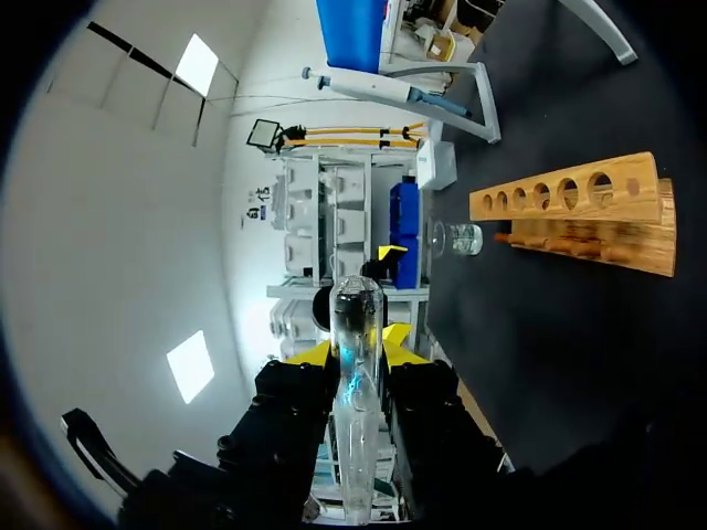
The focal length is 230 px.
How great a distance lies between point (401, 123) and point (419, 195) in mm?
1073

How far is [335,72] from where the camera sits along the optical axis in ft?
0.744

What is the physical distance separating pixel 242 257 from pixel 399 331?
2600 mm

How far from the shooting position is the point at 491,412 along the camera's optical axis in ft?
0.942

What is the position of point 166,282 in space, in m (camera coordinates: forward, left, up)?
(1.499, 1.658, -0.212)

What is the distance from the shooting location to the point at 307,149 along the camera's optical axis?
1.740 m

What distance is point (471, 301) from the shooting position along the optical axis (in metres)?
0.433

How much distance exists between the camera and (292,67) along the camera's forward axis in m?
2.115

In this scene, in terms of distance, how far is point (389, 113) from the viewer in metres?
2.163

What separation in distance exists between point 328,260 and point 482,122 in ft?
6.825

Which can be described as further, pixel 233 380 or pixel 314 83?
pixel 233 380

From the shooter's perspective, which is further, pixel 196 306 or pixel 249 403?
pixel 249 403

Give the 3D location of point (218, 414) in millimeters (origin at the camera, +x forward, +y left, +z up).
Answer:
(1960, 1700, -1907)

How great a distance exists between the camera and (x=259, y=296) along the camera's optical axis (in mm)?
2494

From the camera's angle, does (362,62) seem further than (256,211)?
No

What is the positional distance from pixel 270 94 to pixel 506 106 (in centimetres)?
291.0

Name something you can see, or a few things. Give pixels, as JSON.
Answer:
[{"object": "tube", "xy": [355, 310]}, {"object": "glass beaker", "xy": [456, 237]}]

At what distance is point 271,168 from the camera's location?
2.292 meters
